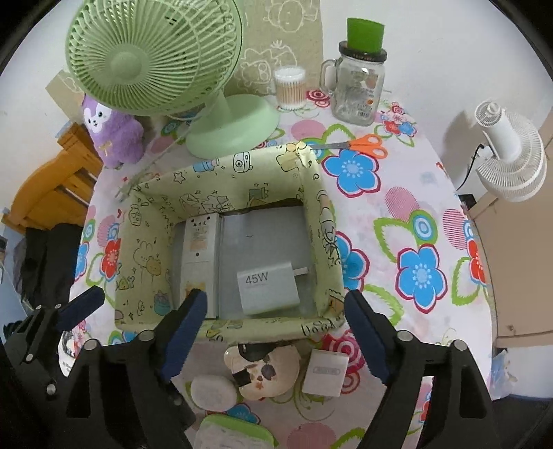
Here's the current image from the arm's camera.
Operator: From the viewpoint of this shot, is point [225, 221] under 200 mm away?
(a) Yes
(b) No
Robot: (b) No
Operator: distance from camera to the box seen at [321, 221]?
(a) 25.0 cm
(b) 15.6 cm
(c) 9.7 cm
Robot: (b) 15.6 cm
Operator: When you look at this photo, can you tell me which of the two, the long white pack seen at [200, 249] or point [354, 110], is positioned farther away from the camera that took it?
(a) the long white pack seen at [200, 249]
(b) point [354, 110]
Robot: (b) point [354, 110]
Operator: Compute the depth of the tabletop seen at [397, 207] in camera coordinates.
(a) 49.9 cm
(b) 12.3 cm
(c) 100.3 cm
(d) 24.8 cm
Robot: (d) 24.8 cm
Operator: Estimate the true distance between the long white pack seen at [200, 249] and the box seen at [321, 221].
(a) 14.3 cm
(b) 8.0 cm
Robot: (a) 14.3 cm
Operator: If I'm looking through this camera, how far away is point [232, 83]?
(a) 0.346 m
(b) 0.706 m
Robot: (a) 0.346 m
